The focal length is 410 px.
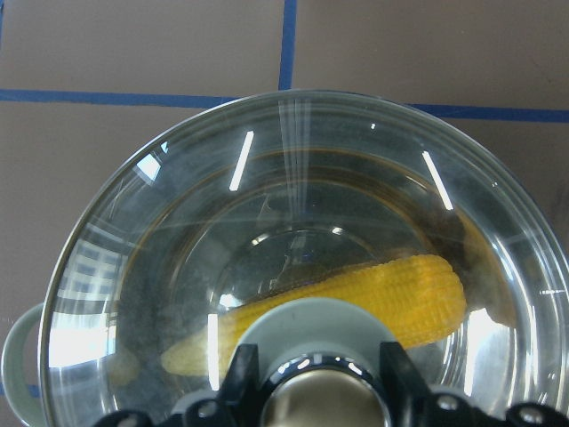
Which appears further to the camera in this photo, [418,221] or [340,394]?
[418,221]

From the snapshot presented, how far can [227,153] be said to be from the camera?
8.33 inches

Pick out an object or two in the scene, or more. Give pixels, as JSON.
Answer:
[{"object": "clear glass lid", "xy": [178, 249]}]

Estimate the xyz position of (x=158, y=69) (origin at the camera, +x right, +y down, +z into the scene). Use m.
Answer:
(-0.106, -0.114, 0.331)

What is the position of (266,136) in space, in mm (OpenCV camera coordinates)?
(-12, -38, 209)

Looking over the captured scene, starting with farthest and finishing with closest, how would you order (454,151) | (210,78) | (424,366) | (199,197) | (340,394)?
(210,78) → (424,366) → (199,197) → (454,151) → (340,394)

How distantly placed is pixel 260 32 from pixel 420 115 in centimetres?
19.0

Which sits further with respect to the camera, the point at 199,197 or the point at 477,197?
the point at 199,197

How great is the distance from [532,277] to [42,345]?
231mm

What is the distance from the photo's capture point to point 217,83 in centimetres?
32.9

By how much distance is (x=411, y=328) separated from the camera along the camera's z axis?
22.3cm

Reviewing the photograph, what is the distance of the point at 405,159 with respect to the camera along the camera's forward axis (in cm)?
20.5

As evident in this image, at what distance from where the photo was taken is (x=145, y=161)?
0.647ft

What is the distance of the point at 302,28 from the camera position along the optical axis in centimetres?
32.8

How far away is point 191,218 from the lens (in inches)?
9.04

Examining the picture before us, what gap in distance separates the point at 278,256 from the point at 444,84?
19.2cm

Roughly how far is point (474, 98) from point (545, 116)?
0.057m

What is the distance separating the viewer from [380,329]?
0.506 feet
